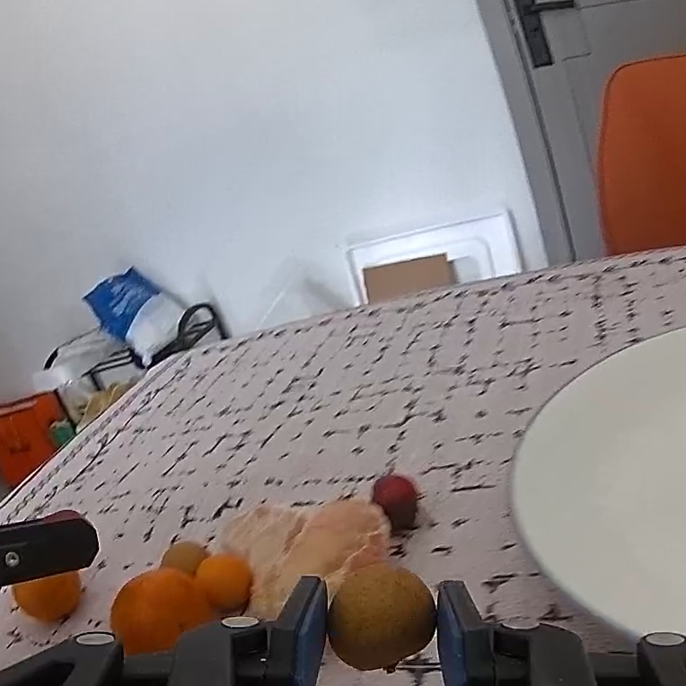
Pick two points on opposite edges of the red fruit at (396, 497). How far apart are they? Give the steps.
Physical size ≈ 2.5 cm
Endpoints: (382, 476), (415, 524)
Apparent size = sqrt((415 - 382)^2 + (524 - 476)^2) = 58 px
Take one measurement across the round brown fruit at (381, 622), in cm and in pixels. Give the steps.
Physical size ≈ 2.0 cm
Endpoints: (381, 565), (381, 669)
Apparent size = 669 - 565 = 104 px
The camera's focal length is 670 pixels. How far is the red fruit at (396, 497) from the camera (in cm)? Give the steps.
Depth = focal length * physical size / apparent size = 670 * 2.5 / 58 = 28.9 cm
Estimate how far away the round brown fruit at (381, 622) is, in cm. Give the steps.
Depth = focal length * physical size / apparent size = 670 * 2.0 / 104 = 12.9 cm
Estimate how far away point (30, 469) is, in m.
2.406
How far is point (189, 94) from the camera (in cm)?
168.3
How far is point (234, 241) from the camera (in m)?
1.898
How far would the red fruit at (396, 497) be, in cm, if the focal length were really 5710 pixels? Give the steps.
Depth = focal length * physical size / apparent size = 5710 * 2.5 / 58 = 246.1 cm
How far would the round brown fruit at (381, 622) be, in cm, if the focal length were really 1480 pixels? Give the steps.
Depth = focal length * physical size / apparent size = 1480 * 2.0 / 104 = 28.5 cm
